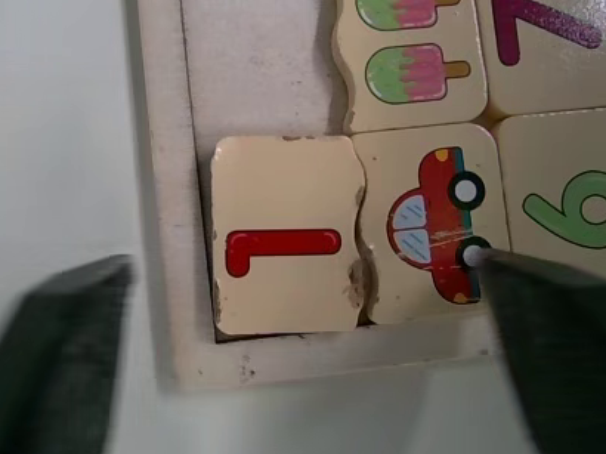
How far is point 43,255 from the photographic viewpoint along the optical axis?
0.344 feet

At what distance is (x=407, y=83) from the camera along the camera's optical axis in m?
0.112

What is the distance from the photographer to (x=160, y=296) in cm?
10.8

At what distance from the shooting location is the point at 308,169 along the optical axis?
0.108 m

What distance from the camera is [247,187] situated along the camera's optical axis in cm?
10.7

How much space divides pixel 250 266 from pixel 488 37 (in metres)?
0.064

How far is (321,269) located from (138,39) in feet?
0.183

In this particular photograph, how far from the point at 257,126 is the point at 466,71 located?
1.63 inches

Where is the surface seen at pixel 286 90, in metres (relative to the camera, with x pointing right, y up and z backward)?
(-0.003, 0.026, -0.111)

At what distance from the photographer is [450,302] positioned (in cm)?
11.3

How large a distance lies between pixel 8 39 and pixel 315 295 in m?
0.075

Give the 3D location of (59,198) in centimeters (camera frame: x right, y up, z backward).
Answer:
(-4.6, 0.5, -10.6)

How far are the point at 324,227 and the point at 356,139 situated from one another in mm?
18

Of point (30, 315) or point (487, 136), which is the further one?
point (487, 136)

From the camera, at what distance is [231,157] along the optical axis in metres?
0.106

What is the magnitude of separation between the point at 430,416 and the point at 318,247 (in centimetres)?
4.0

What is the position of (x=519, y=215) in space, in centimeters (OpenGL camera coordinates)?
(4.1, 0.2, -11.5)

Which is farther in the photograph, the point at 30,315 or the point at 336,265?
the point at 336,265

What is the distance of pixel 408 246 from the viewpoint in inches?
4.38

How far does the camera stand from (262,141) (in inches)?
4.21

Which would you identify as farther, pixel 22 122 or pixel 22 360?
pixel 22 122
